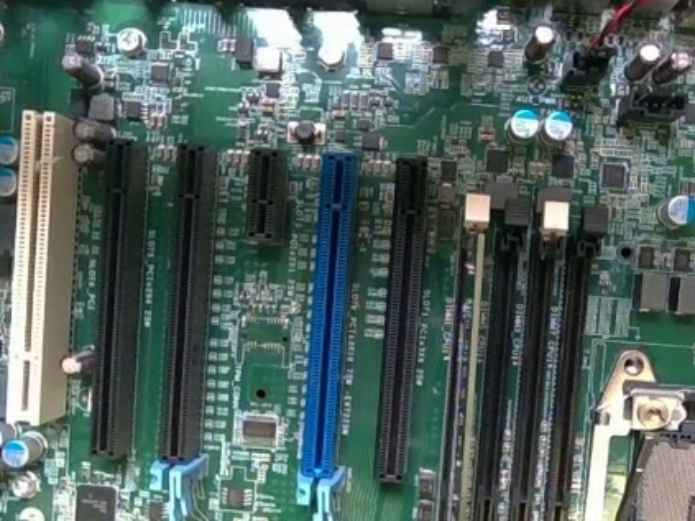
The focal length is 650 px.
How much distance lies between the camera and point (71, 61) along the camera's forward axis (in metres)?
0.19

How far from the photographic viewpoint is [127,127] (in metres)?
0.20

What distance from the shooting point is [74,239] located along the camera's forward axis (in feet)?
0.64

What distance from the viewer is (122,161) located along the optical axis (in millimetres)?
189

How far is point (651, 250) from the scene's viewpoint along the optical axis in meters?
0.18

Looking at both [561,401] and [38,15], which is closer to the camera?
[561,401]

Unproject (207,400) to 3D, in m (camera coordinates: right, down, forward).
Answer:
(-0.041, 0.041, 0.192)

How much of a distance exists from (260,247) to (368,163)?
0.131 ft

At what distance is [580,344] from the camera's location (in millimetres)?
179

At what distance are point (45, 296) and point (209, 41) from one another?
8.6cm

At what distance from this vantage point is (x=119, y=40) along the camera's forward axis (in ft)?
0.65

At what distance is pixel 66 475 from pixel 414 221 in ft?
0.42

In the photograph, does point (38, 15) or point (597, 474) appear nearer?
point (597, 474)

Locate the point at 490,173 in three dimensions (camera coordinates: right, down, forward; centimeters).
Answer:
(4.1, -2.5, 18.6)

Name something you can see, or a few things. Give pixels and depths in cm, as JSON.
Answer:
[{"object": "ram", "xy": [457, 400], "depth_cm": 18.4}]

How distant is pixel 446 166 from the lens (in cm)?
18.7

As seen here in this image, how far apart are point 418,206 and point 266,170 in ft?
0.14
